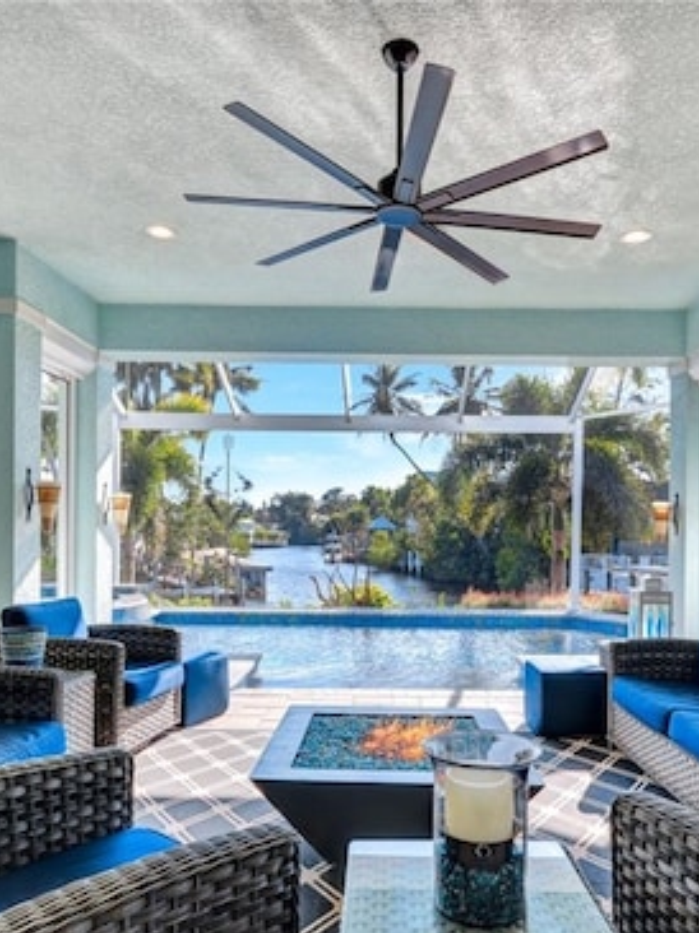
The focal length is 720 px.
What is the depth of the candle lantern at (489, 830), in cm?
123.5
